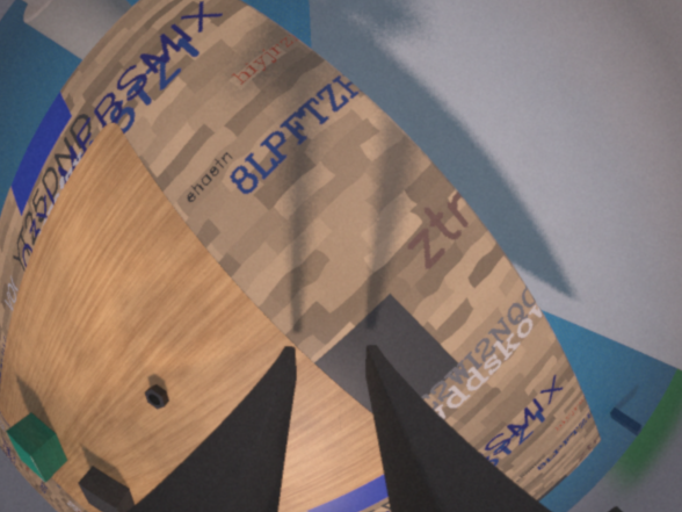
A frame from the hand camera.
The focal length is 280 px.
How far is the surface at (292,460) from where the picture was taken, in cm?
13.7

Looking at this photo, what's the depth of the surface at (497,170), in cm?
27.5

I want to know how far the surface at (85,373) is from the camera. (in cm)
12.1

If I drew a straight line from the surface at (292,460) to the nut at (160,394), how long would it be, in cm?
8.7

